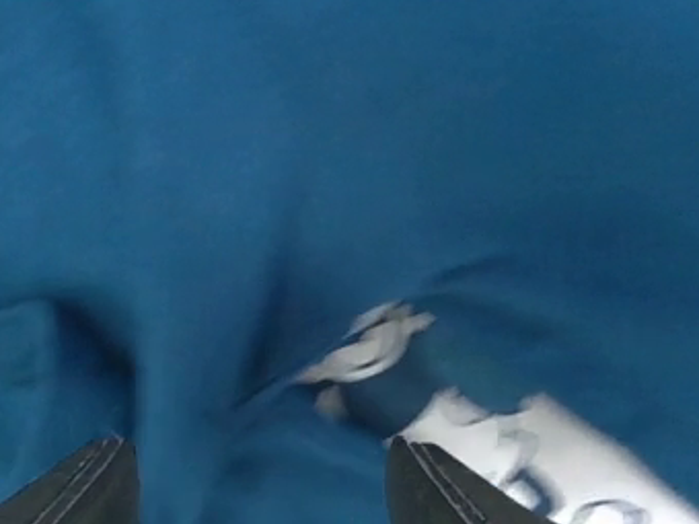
> For this image, determine the depth of point [480, 19]. Measure in centimetres.
16.2 cm
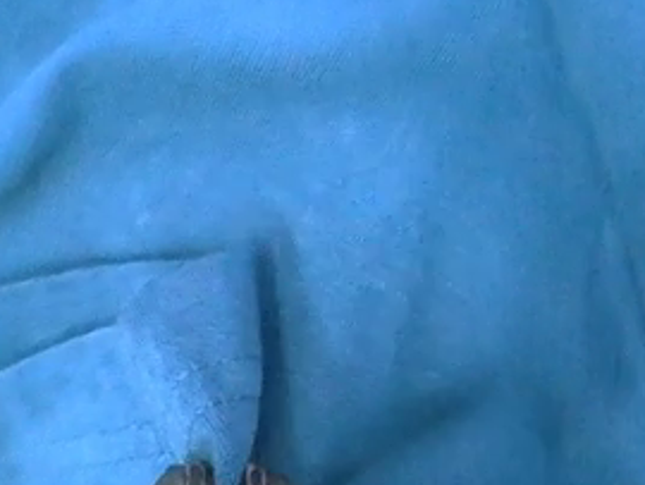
> For this image, determine the depth of point [256, 111]. Measure in centimetres.
14.5 cm
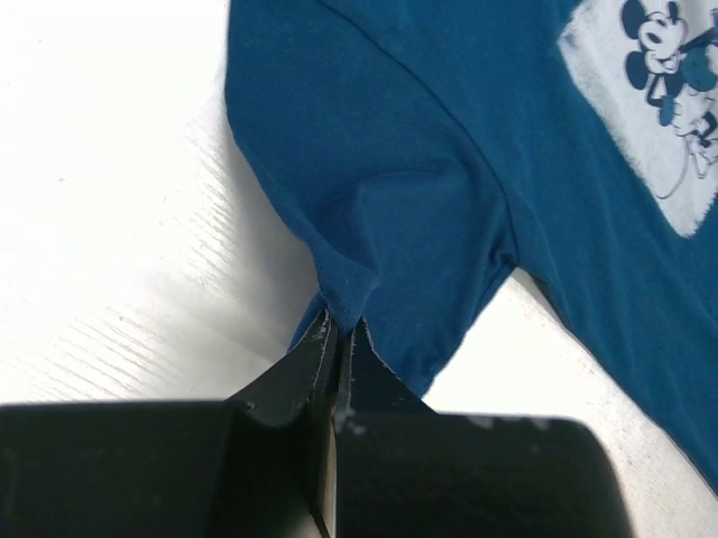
> For this image, determine the depth of point [155, 225]. Measure in centimetres.
18.4 cm
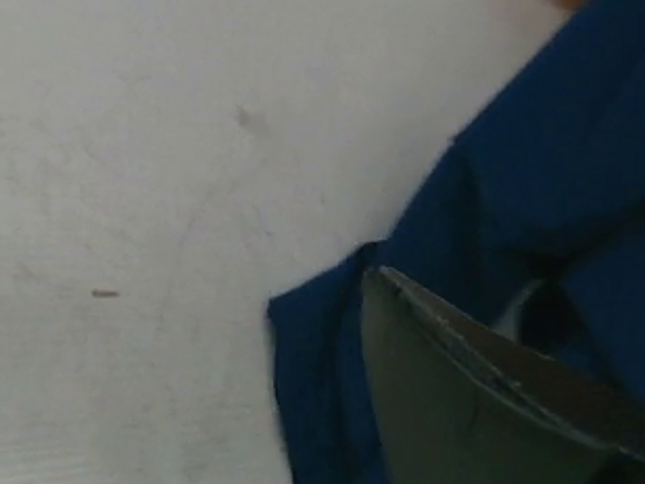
> For this image, determine the depth of point [7, 192]. Measure in centimetres.
35.9 cm
